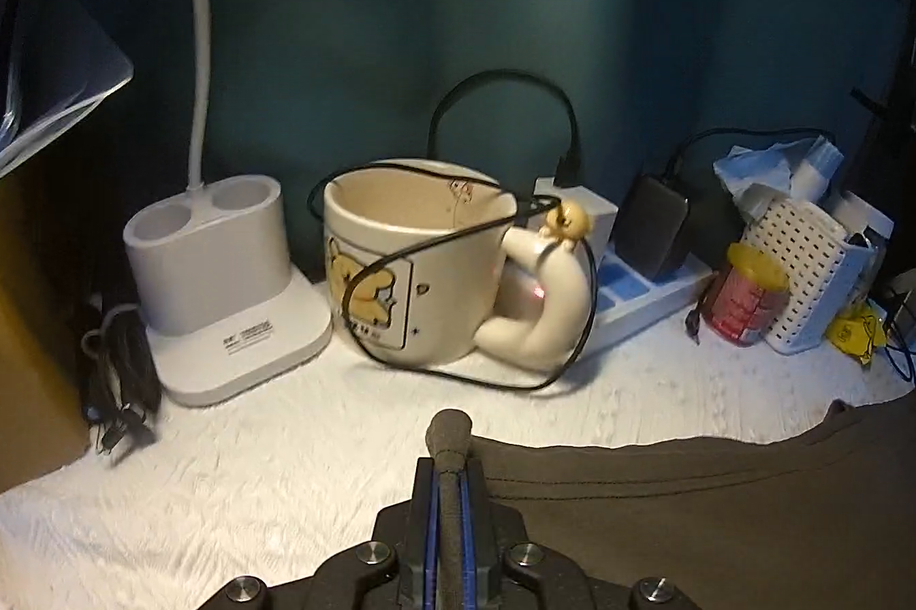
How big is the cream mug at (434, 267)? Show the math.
Actual span ≈ 12.3 cm
Opposite edges: (325, 263), (585, 274)
Span in pixels = √((585 - 325)² + (274 - 263)²) = 260 px
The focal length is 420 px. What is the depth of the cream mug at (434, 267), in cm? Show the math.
Depth = focal length × actual span / span in pixels = 420 × 12.3 / 260 = 19.9 cm
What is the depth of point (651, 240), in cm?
24.7
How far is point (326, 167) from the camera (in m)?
0.211
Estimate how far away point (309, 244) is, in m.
0.237
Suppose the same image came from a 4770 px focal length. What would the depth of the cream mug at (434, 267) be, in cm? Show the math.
Depth = focal length × actual span / span in pixels = 4770 × 12.3 / 260 = 225.7 cm
